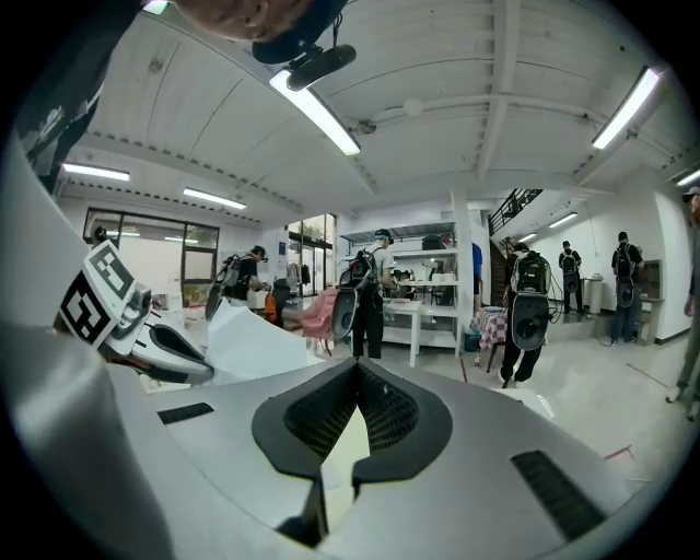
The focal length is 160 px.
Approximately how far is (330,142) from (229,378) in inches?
92.16

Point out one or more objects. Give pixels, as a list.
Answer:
- sheet (257, 346)

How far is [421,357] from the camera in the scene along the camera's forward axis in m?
2.042

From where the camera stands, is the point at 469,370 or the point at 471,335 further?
the point at 471,335

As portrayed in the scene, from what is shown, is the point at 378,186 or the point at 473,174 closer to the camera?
the point at 473,174

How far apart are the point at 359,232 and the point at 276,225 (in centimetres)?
301.5

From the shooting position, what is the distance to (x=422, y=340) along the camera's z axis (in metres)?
2.214

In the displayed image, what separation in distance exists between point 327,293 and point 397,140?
2.575 metres

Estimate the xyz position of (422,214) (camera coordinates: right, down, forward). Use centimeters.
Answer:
(254.2, -250.6, 591.5)

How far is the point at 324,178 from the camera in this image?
2.660 meters

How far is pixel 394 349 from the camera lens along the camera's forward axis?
2.356 m

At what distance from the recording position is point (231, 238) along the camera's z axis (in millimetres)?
3945

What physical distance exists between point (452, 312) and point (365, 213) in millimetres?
4875

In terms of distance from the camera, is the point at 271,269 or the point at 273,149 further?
the point at 271,269

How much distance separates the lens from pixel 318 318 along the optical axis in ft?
8.169

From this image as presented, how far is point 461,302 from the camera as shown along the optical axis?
211.7 centimetres

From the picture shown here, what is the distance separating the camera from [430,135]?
1.587 meters

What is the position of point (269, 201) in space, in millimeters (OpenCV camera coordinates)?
(-1811, -1607, 2992)
